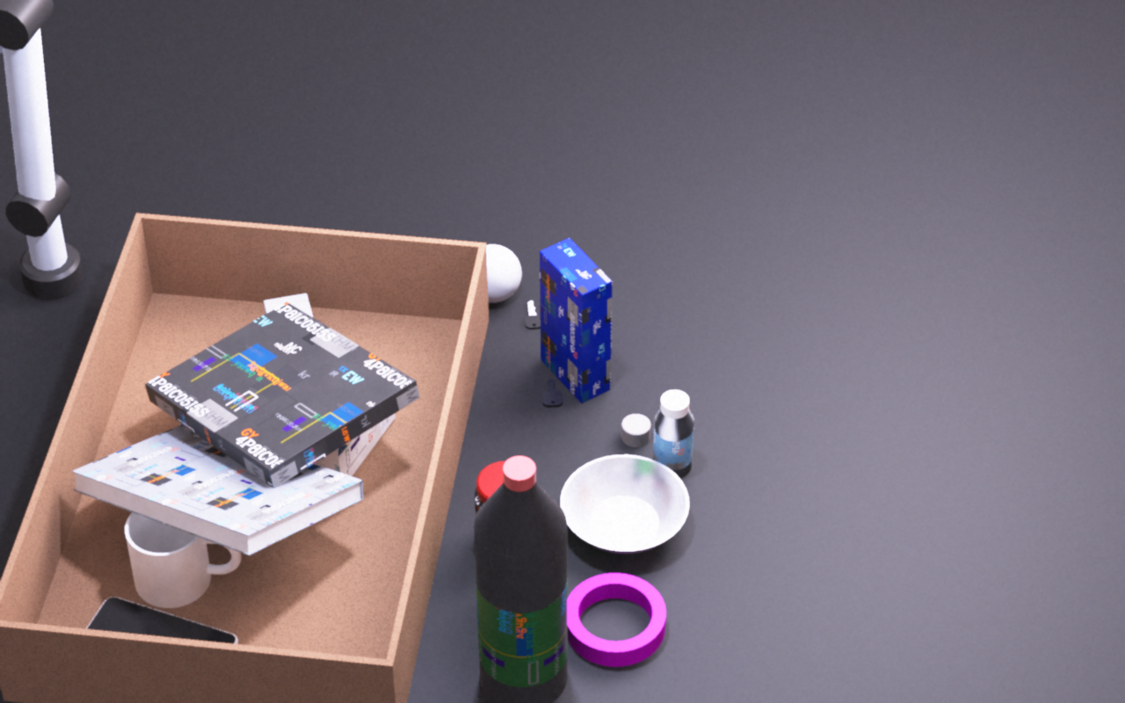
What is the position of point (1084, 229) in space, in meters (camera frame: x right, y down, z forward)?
(0.621, -0.145, 3.052)

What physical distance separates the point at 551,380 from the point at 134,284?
1.584ft

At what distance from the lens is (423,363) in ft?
9.486

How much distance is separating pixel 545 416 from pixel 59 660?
623mm

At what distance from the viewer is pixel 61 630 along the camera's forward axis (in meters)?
2.471

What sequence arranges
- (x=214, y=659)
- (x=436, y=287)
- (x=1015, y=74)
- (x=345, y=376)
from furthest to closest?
(x=1015, y=74), (x=436, y=287), (x=345, y=376), (x=214, y=659)

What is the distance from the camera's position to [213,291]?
9.709 feet

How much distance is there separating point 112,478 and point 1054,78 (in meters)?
1.342

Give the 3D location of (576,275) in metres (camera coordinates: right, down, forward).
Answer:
(0.015, -0.082, 2.752)

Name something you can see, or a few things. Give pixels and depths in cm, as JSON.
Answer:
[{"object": "key", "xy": [532, 318], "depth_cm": 294.2}, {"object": "cylinder", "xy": [635, 431], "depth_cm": 279.0}]

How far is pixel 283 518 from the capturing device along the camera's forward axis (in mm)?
2542

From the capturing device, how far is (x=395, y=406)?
2.677m

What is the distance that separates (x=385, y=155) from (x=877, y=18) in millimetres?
685

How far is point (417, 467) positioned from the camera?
2.778 m

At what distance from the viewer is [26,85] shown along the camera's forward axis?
2756 mm

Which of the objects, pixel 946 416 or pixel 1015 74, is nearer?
pixel 946 416

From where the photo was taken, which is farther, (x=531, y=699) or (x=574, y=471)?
(x=574, y=471)

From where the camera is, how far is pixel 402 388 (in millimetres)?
2674
